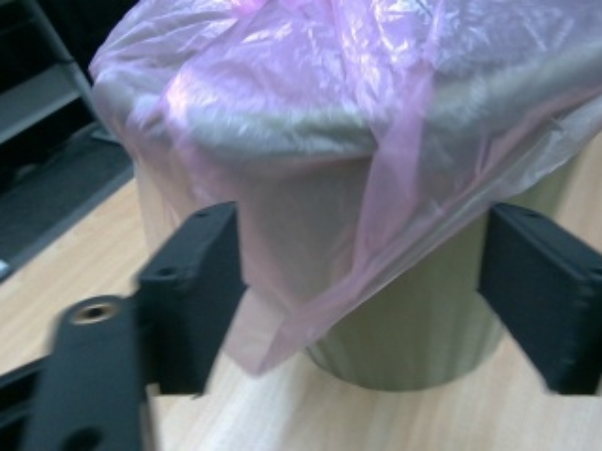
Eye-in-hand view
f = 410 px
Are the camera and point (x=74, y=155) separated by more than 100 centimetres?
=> yep
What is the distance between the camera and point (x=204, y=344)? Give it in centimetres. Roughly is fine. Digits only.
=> 8
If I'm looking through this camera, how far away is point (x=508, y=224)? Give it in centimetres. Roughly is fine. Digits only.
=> 9
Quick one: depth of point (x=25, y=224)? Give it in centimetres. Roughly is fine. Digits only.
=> 170
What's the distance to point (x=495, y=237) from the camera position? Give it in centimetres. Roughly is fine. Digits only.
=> 10
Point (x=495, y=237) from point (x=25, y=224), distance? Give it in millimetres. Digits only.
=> 1968
